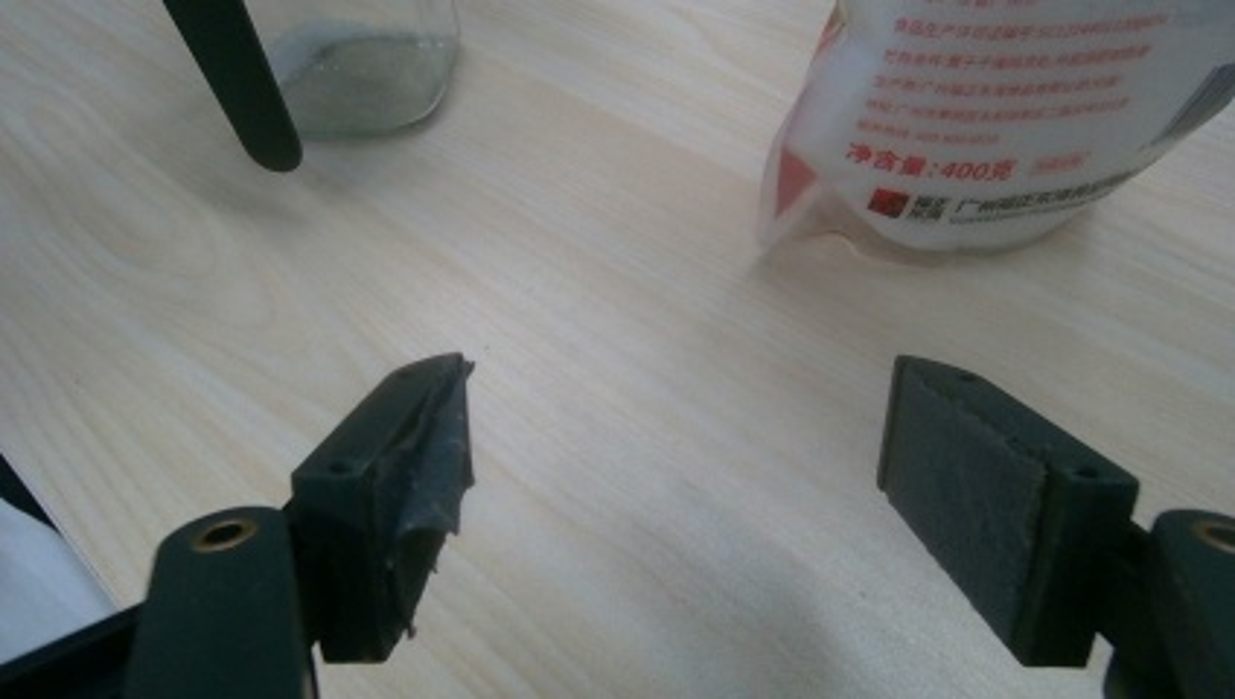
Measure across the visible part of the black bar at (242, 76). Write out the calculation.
Actual size ≈ 1.5 cm
Edge pixels: (216, 92), (267, 63)
Size in the image = √((267 − 216)² + (92 − 63)²) = 59 px
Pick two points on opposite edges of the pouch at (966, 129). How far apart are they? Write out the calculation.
Actual size ≈ 9.9 cm
Edge pixels: (782, 129), (1195, 129)
Size in the image = 1195 − 782 = 413 px
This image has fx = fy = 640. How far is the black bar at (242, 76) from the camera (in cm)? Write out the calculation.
Depth = focal length × actual size / size in the image = 640 × 1.5 / 59 = 16.3 cm
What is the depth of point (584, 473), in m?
0.148
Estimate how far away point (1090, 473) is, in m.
0.065
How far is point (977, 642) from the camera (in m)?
0.125
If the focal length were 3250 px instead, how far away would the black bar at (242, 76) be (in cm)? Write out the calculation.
Depth = focal length × actual size / size in the image = 3250 × 1.5 / 59 = 82.6 cm
